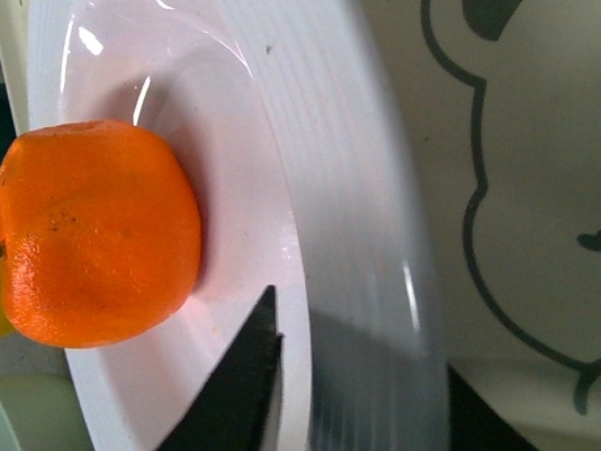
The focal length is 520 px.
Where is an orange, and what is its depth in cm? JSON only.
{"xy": [96, 213], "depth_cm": 14.6}
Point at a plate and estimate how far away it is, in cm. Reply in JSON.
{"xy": [198, 17], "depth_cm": 14.0}
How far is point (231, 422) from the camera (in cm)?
6.0
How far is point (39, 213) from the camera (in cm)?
14.2
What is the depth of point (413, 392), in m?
0.07
